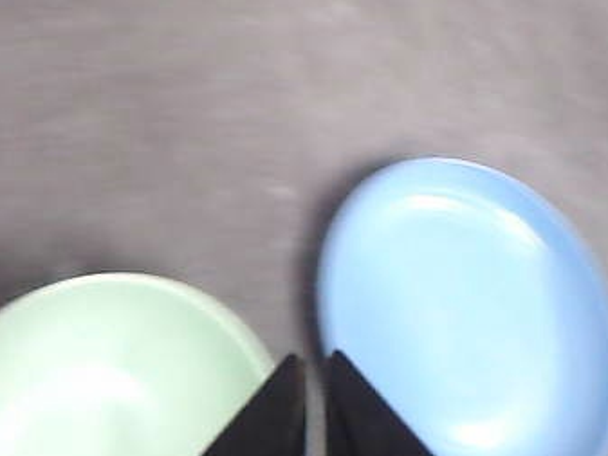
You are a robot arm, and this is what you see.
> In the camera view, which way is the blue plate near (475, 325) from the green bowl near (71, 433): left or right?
right
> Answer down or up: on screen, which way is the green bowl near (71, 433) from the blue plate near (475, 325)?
down
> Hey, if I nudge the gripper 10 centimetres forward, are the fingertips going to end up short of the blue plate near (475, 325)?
Yes.
